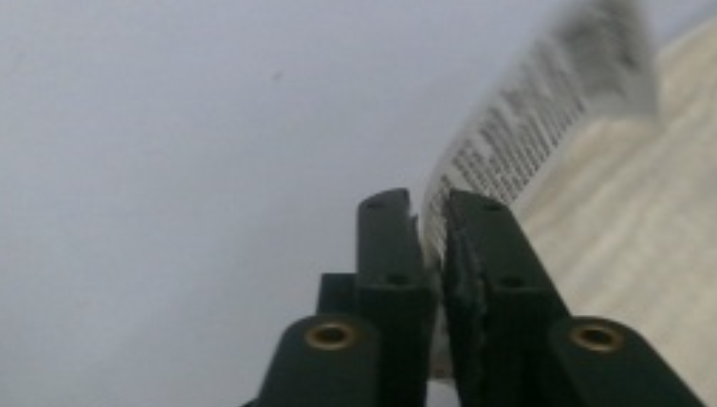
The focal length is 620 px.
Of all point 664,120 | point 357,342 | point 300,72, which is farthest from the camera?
point 300,72

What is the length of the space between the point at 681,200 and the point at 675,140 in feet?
0.074

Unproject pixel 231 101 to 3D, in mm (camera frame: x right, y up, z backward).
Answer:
(-44, 35, -222)

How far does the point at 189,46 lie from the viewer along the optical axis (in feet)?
0.781

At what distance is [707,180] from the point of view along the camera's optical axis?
0.187m

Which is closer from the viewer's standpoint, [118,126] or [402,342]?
[402,342]

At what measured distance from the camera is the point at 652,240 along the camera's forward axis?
0.585ft

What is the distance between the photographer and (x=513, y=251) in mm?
94

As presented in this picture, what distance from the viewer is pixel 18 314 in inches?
7.32

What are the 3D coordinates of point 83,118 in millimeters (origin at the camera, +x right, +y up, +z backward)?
(-96, 29, -224)

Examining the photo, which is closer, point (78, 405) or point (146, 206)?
point (78, 405)

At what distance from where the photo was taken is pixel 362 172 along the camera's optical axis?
20.2 centimetres

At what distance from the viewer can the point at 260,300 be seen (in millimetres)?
181

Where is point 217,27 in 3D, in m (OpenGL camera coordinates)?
(-0.053, 0.066, -0.242)

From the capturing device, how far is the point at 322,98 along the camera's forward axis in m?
0.219

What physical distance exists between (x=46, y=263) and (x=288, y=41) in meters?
0.113

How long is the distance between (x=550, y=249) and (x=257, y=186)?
94mm

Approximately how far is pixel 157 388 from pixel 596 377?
0.443ft

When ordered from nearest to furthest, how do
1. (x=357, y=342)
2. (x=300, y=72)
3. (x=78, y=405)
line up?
(x=357, y=342) → (x=78, y=405) → (x=300, y=72)

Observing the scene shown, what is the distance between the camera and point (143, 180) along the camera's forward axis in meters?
0.208

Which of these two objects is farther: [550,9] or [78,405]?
[550,9]

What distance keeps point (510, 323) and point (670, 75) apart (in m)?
0.165
